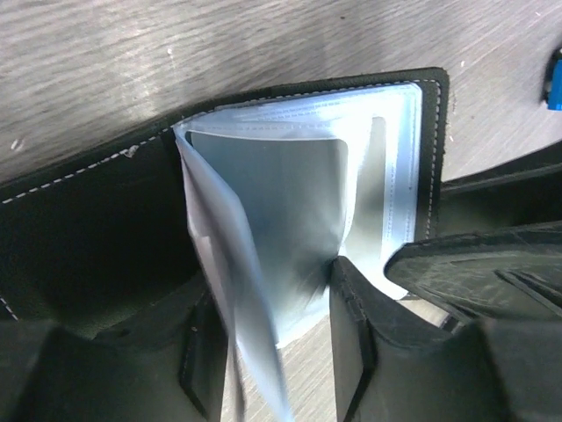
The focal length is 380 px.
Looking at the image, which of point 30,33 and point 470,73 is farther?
point 470,73

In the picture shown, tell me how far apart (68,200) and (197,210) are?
1.36 inches

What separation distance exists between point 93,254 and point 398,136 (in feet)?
0.337

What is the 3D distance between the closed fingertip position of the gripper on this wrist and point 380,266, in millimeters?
41

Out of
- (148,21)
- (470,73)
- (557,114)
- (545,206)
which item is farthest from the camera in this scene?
(557,114)

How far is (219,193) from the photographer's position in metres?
0.106

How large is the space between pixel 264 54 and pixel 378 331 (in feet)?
0.341

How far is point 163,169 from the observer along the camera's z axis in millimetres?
117

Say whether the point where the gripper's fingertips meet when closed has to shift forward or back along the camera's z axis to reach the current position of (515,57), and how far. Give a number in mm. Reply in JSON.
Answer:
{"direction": "forward", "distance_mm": 155}

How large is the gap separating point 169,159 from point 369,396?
0.087 meters

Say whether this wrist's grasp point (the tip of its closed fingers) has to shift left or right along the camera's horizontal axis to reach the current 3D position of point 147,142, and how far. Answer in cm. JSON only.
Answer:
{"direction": "left", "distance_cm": 3.8}

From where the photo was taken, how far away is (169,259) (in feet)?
0.424

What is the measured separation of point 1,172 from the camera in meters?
0.093

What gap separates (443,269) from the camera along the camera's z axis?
0.403ft

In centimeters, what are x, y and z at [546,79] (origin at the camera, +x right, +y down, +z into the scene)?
(27.6, -13.6, 38.7)

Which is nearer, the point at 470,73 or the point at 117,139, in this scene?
the point at 117,139

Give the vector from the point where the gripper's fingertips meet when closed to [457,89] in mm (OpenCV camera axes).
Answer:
(121, -100, 103)

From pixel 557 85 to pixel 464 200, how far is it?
327 millimetres

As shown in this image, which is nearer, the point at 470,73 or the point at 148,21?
the point at 148,21

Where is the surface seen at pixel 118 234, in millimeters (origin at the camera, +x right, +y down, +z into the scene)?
(-49, 7, 115)

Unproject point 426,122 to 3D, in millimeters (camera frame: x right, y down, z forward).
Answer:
(49, -30, 126)

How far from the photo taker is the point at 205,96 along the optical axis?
0.125 metres

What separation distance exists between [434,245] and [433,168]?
0.029 m

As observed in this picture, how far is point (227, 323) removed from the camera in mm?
113

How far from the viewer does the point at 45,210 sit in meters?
0.099

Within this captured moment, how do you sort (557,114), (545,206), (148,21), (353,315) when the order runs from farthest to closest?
1. (557,114)
2. (545,206)
3. (148,21)
4. (353,315)

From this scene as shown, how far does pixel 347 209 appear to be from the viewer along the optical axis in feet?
0.422
